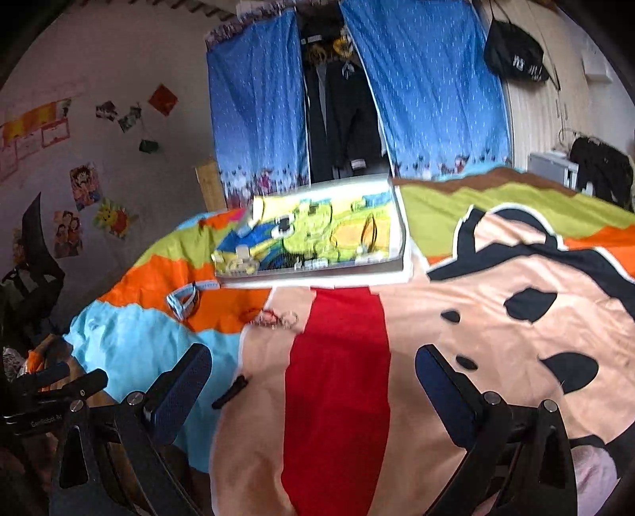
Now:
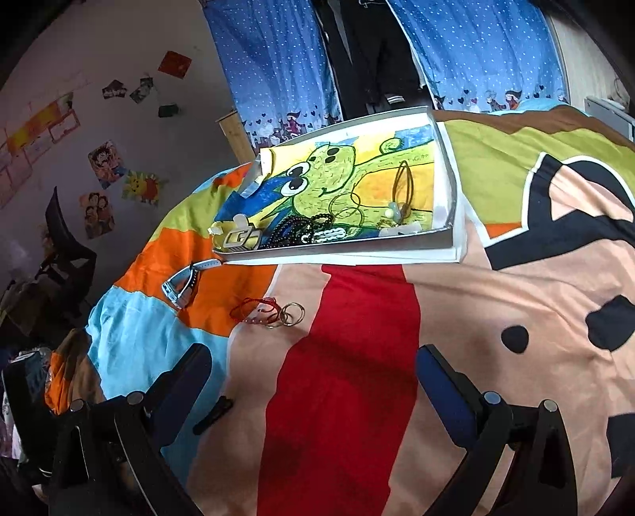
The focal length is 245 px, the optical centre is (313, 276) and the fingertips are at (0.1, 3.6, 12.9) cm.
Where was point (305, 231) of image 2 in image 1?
[296, 262]
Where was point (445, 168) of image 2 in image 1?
[398, 220]
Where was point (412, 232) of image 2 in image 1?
[376, 260]
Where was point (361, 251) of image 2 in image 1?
[339, 275]
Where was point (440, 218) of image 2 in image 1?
[395, 252]
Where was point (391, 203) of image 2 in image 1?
[360, 244]
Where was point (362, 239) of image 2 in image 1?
[340, 266]
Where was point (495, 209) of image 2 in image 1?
[433, 247]
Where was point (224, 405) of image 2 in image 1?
[241, 384]
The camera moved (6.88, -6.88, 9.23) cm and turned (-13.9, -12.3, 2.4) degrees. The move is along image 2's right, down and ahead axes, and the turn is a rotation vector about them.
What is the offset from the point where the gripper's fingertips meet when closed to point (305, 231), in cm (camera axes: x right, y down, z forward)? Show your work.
Match in image 1: (296, 262)
Lens distortion: small
With the camera's turn undone = (296, 262) rotated by (13.9, 12.3, -2.4) degrees = (348, 199)
Disparity in x = 348 - 305 = 43 px
Pixels from centre = 348 - 313 = 35 px
Depth = (focal length × move right - pixels from centre × move ahead) / disparity = (245 × 6.88 - 35 × 9.23) / 43 = (1685.6 - 323.05) / 43 = 1362.55 / 43 = 31.7 cm
Right of the camera = (x - centre x) × depth / focal length = (305 - 313) × 31.7 / 245 = -1.0 cm
Down from the camera = (y - centre y) × depth / focal length = (231 - 276) × 31.7 / 245 = -5.8 cm
Offset = (right, down, depth) - fingertips = (-1.0, -5.8, 31.7) - (0.1, 3.6, 12.9) = (-1.1, -9.4, 18.8) cm
Would closing now pinch that exact spot? no
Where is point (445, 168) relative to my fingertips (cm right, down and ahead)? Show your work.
Match in image 1: (398, 220)
Lens distortion: too large to triangulate
Estimated depth ≈ 24.1 cm
Right of the camera ≈ 15.8 cm
Down from the camera ≈ -12.9 cm
Offset = (right, down, depth) - fingertips = (15.8, -12.9, 24.1) - (0.1, 3.6, 12.9) = (15.7, -16.5, 11.2) cm
Would closing now pinch that exact spot? no
